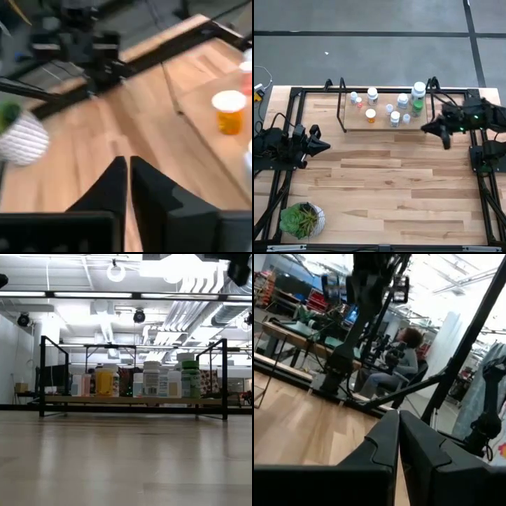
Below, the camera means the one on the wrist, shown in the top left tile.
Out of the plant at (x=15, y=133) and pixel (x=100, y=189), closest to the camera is pixel (x=100, y=189).
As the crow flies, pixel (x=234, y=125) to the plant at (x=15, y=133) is 46.4 cm.
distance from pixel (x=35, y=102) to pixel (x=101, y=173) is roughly 43.0 cm
